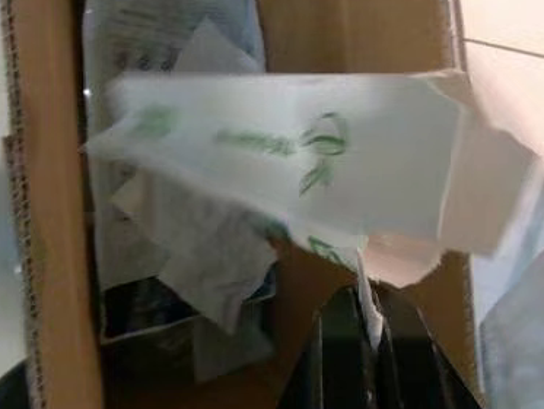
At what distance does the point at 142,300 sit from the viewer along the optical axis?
494 mm

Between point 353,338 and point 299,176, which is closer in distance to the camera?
point 353,338

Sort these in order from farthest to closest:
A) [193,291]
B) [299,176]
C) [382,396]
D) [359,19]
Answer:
1. [193,291]
2. [359,19]
3. [299,176]
4. [382,396]

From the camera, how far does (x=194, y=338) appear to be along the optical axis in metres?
0.520

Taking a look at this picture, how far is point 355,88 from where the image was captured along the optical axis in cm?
15.0

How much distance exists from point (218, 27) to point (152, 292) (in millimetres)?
240

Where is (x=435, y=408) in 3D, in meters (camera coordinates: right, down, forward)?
(0.020, 0.025, 0.071)

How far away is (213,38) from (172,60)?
4.2 centimetres

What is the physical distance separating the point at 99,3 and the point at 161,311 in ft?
0.828

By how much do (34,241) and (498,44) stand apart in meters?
0.784

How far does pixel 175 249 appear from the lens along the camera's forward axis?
19.63 inches

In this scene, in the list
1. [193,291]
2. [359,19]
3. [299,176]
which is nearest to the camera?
[299,176]

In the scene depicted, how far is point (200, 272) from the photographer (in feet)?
1.671

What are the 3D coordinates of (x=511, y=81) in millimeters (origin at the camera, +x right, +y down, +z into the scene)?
(346, -178, 847)

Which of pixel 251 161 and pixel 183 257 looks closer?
pixel 251 161

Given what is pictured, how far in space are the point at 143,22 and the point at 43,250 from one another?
0.330 meters

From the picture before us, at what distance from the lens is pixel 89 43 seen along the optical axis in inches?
18.76

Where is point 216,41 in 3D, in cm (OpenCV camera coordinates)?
(-4.8, -14.1, 52.6)

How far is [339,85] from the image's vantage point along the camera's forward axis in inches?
6.05

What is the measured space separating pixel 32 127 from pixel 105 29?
289mm

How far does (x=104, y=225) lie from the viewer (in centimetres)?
47.8

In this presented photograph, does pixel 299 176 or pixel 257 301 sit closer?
pixel 299 176

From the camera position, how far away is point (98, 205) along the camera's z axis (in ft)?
1.565
